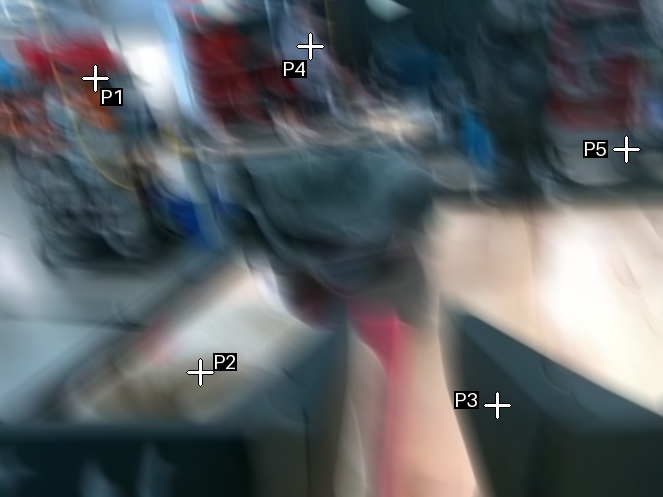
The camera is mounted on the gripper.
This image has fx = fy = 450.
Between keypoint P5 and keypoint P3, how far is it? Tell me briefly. About 4.74 m apart.
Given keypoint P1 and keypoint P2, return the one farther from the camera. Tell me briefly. Keypoint P1, it's more distant.
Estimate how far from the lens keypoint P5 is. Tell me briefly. I'd say 3.88 m.
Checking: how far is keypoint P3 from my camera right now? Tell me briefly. It's 0.07 m away.
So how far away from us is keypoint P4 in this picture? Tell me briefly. I'd estimate 3.23 m.
